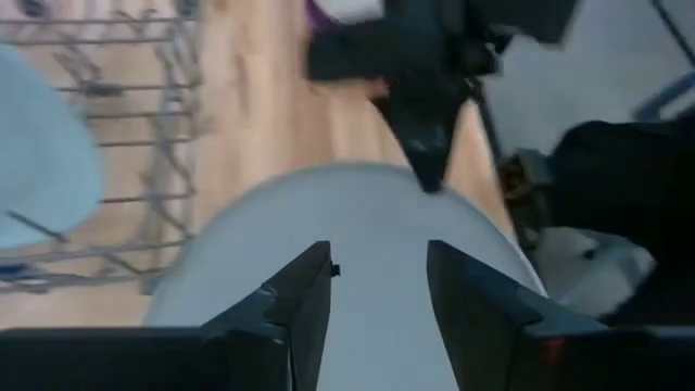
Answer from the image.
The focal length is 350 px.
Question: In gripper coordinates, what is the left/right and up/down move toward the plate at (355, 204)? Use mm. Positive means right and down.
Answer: (-7, 36)

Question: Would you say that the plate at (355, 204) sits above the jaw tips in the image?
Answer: yes

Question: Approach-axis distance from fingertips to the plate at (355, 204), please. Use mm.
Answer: 144

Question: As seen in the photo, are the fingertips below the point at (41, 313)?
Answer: no

